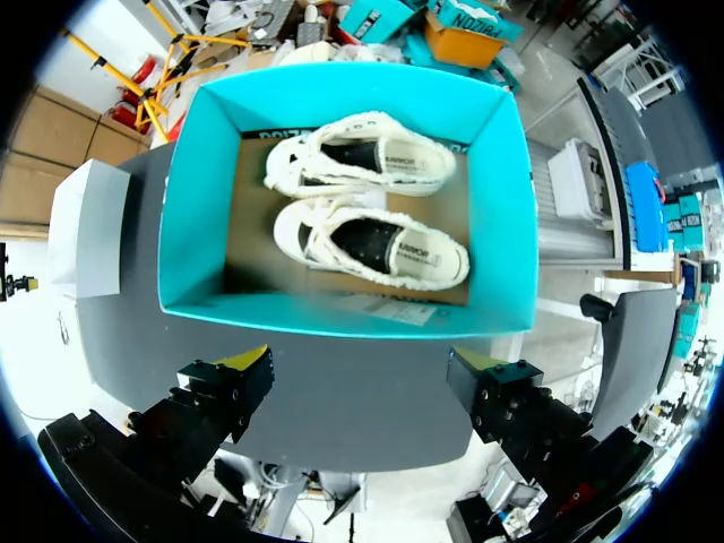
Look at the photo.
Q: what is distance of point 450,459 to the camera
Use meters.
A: Around 0.358 m.
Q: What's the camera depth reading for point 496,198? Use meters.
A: Around 0.269 m.
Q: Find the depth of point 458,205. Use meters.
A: Around 0.342 m.
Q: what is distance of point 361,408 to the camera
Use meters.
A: Around 0.352 m.
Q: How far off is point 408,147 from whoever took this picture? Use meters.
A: Around 0.291 m.
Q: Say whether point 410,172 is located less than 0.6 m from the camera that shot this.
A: Yes.
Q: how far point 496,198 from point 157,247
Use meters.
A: Around 0.585 m.
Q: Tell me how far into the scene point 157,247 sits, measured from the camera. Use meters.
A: Around 0.344 m.
